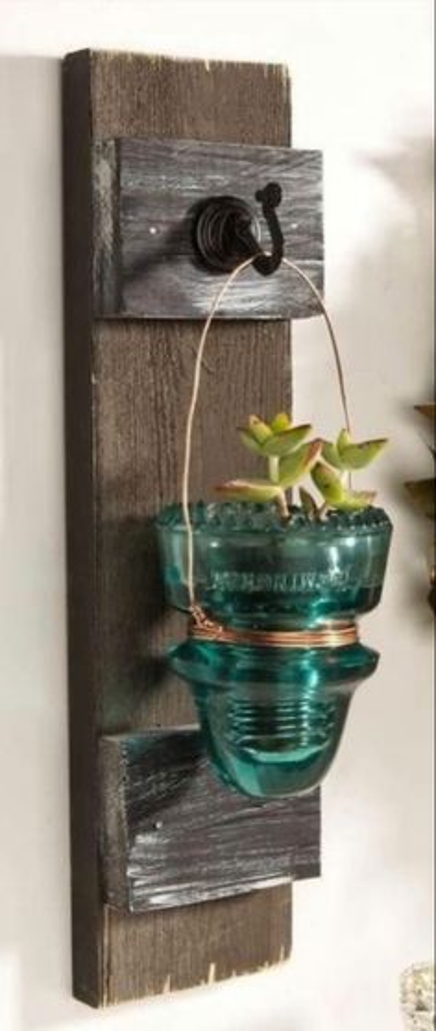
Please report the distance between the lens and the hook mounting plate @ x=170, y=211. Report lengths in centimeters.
132.4cm
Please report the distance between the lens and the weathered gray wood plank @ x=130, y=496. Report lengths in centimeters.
134.0cm
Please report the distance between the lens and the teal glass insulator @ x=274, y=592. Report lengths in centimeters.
129.5cm
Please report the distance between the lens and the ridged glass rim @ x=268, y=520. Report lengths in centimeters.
129.7cm
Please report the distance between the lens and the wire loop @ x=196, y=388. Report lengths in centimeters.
133.3cm
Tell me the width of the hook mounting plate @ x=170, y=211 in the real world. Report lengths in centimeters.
8.7cm
